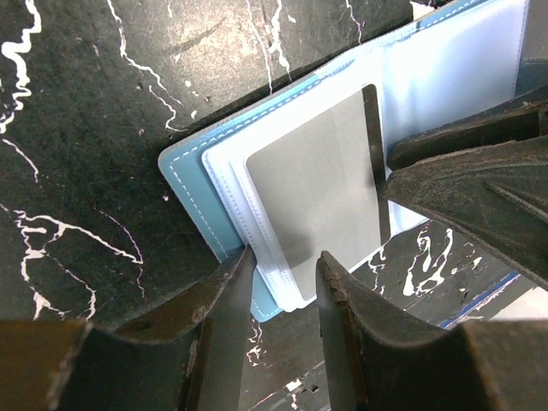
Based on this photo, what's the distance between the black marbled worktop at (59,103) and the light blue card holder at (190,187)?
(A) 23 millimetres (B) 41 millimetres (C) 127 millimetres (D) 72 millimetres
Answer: (B)
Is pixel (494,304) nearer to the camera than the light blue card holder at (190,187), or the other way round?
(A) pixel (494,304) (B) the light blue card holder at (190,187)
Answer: (B)
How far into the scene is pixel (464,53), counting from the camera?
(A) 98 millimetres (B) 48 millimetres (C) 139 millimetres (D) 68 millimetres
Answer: (C)
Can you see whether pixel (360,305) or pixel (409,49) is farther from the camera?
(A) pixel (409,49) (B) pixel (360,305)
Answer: (A)
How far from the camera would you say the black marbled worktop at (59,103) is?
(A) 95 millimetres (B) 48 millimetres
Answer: (A)
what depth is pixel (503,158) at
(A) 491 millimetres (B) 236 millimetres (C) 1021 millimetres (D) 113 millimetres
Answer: (D)
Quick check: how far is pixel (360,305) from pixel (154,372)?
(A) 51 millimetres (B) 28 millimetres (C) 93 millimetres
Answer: (A)
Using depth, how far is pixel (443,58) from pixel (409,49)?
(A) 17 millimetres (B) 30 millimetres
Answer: (A)
